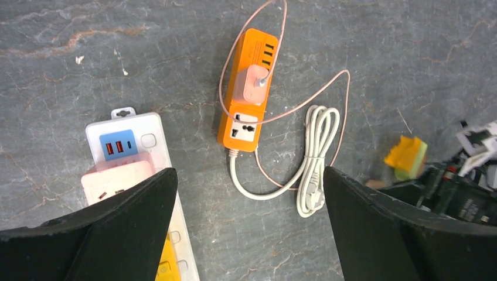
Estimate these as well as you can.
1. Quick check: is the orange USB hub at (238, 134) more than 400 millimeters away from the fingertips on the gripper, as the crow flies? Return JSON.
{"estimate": false}
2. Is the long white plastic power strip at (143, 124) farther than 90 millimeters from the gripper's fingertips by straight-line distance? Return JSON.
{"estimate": true}
